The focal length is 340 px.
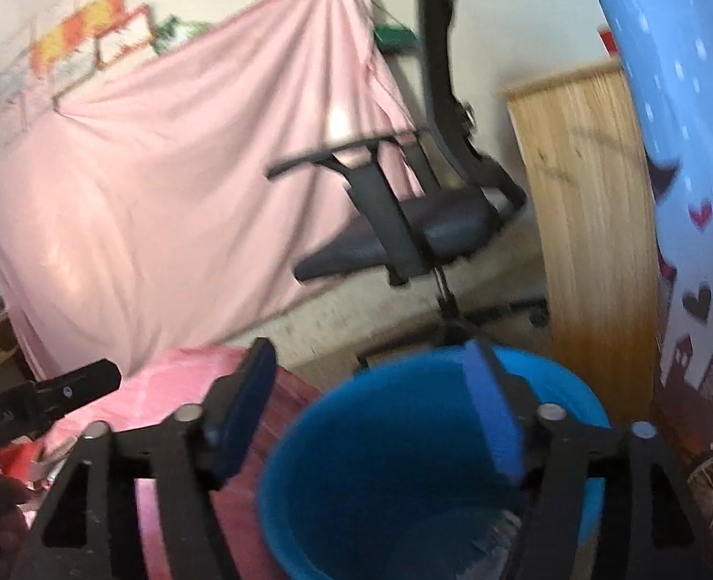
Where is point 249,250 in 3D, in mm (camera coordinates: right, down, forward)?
(-375, -132, 1146)

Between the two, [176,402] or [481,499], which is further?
[481,499]

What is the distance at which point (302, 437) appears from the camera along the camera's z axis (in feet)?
0.950

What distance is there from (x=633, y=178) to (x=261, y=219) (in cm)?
106.9

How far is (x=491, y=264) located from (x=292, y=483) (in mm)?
1336

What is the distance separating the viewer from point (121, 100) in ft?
2.935

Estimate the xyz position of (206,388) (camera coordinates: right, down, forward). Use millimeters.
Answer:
(-155, 104, 318)

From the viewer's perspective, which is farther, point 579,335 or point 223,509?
point 579,335

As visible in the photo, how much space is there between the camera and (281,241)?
1142mm

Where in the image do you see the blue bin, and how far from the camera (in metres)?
(429, 505), 0.389 metres

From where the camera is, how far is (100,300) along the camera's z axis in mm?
1052

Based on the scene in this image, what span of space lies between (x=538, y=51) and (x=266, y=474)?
5.852 feet

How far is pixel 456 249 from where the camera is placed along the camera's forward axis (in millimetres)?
588

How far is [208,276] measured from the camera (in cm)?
114.3

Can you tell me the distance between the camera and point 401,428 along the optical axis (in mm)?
344

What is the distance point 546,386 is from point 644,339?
35.7 centimetres

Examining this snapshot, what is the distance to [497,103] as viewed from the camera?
117.2cm

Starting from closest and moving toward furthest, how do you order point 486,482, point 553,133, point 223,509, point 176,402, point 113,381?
point 113,381 < point 223,509 < point 176,402 < point 486,482 < point 553,133
